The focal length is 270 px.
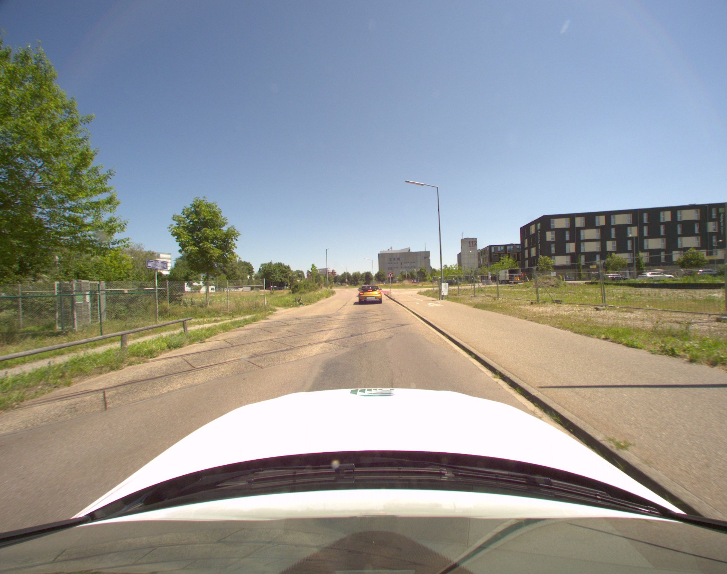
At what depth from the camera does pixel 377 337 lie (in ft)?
26.0

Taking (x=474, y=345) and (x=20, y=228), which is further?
(x=20, y=228)

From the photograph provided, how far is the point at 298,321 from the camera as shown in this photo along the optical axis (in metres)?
11.8

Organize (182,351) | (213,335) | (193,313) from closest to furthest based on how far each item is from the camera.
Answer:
(182,351), (213,335), (193,313)

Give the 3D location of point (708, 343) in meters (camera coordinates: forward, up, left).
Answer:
(4.43, -0.94, -5.54)

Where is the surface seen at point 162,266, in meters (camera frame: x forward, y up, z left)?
(11.32, 0.76, 8.59)

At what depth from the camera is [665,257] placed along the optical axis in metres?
61.8

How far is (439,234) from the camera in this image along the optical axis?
20.1m

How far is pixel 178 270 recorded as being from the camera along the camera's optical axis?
67107 millimetres

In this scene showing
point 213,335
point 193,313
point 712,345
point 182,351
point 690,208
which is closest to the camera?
point 712,345

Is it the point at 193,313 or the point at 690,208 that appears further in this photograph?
the point at 690,208

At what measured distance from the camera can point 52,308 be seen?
12.8m

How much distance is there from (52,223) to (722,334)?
18.6 metres

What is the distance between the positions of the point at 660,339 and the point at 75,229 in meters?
16.3

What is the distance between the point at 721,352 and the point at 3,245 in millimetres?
19144

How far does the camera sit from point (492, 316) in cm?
1052

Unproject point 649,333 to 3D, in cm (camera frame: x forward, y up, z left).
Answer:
(609, -106, -630)

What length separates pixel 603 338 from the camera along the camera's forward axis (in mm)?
6145

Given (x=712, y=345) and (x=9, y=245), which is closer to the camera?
(x=712, y=345)

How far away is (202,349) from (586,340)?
30.2 ft

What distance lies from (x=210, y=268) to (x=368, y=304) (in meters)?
10.7

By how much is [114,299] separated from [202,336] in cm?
1006

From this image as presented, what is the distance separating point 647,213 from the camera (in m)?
62.2
